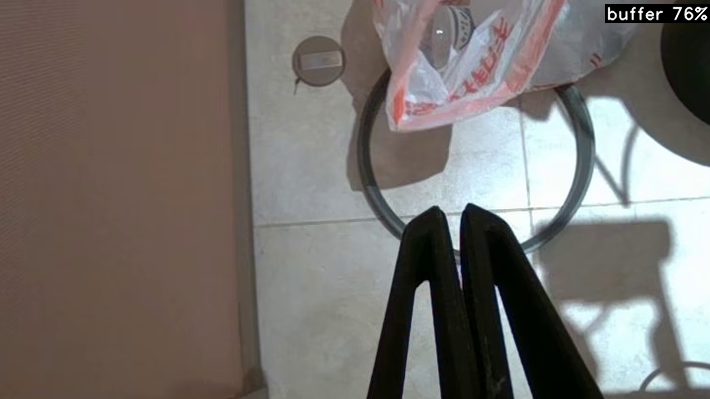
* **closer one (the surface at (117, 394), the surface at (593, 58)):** The surface at (117, 394).
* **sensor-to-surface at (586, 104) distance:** 71.0 cm.
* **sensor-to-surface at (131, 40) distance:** 43.2 cm.
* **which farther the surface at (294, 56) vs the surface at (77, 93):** The surface at (294, 56).
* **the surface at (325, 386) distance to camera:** 65.6 cm.
